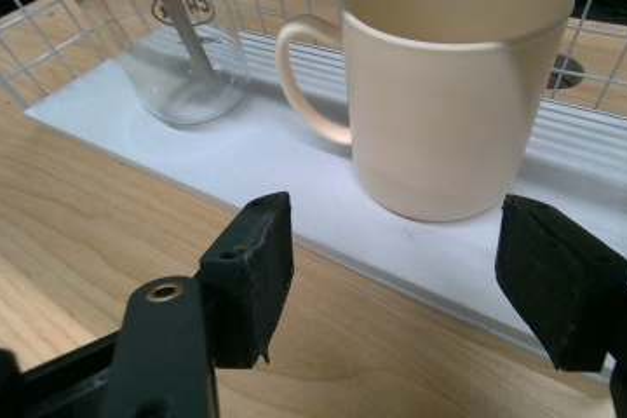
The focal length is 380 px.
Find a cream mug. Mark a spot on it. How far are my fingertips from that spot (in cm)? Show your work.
Where the fingertips would meet: at (395, 230), depth ~ 11.2 cm
Cream mug: at (448, 58), depth ~ 11.5 cm
Ahead = object depth - fingertip depth = 11.5 - 11.2 = 0.3 cm
Right of the fingertips ~ 1.6 cm
Down from the fingertips ~ -5.2 cm
Distance = sqrt(ahead**2 + right**2 + down**2) = sqrt(0.3**2 + 1.6**2 + (-5.2)**2) = 5.4 cm
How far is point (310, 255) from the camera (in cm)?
19.7
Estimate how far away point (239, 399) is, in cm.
15.7
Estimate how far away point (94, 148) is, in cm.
25.2
